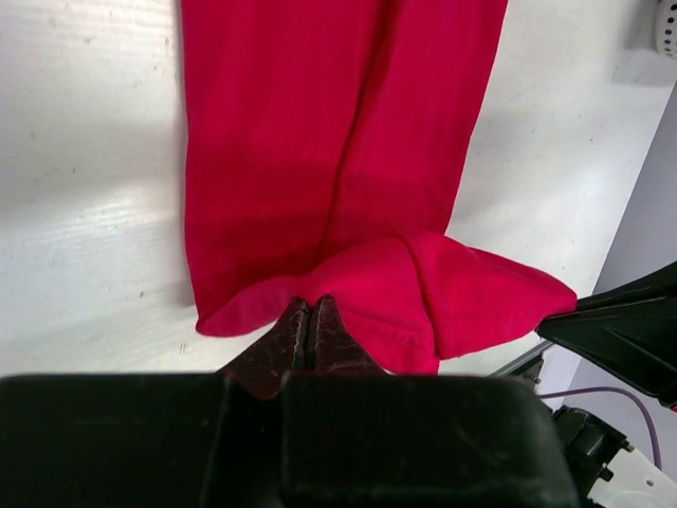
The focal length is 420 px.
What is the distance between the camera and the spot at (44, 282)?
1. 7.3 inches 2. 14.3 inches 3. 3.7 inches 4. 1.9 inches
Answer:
1. 7.3 inches
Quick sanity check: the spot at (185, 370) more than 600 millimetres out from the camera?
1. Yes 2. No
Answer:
2. No
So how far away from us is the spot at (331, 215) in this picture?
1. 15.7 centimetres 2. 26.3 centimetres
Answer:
2. 26.3 centimetres
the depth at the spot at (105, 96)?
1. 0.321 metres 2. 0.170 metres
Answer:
2. 0.170 metres
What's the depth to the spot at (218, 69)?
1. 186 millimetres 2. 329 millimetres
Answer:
1. 186 millimetres
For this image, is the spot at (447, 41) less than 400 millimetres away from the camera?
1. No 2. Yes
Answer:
2. Yes
